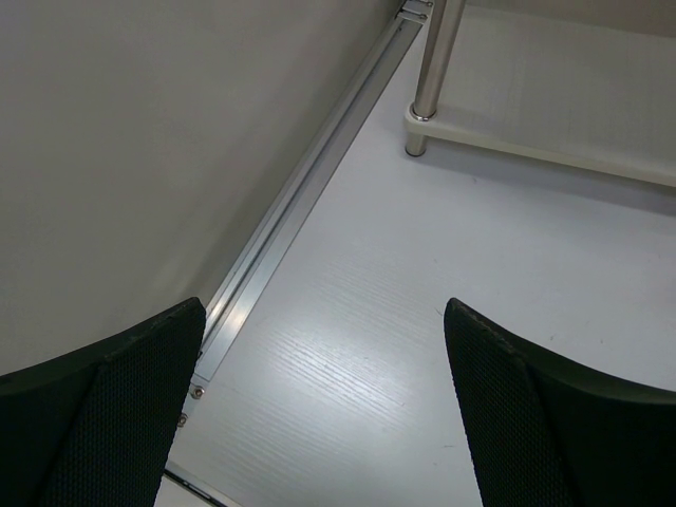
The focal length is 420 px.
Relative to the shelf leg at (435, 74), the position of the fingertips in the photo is lower.
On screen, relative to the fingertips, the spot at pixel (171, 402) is lower.
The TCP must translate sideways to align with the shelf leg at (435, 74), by 0.096 m to the right.
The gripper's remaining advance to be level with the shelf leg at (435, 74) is 0.301 m.
